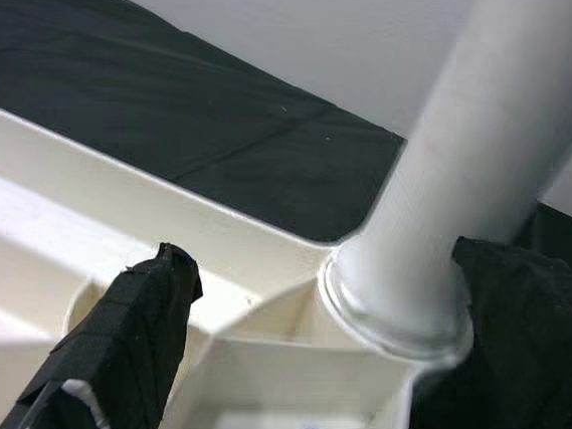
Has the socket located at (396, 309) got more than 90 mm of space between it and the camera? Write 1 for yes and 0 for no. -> 1
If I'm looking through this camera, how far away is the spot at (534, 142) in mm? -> approximately 105 mm
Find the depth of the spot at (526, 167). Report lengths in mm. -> approximately 108 mm
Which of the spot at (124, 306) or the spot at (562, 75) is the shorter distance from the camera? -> the spot at (124, 306)
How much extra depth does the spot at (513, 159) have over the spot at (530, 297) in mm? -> approximately 34 mm
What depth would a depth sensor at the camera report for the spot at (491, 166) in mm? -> approximately 109 mm
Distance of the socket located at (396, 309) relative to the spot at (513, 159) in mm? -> approximately 62 mm
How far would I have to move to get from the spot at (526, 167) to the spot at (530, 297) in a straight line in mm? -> approximately 49 mm
